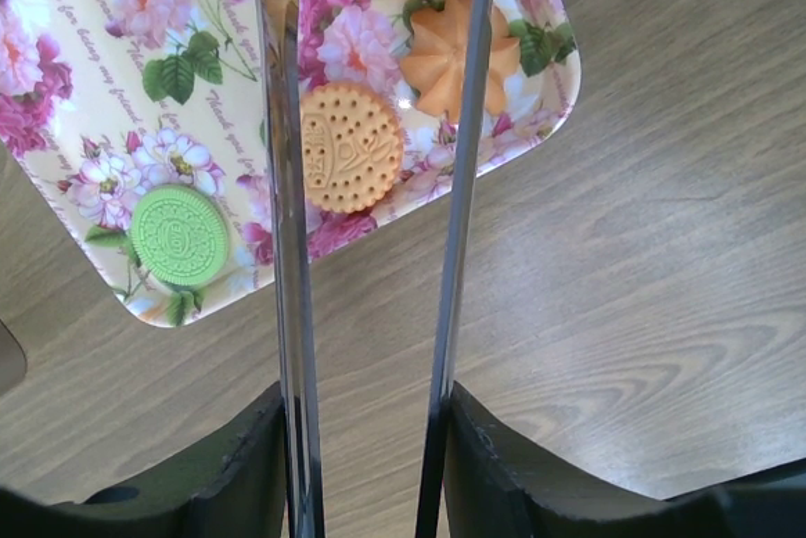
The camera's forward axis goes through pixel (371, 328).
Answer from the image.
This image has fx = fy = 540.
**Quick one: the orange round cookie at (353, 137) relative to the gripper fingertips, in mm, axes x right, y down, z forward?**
(-5, -89, 54)

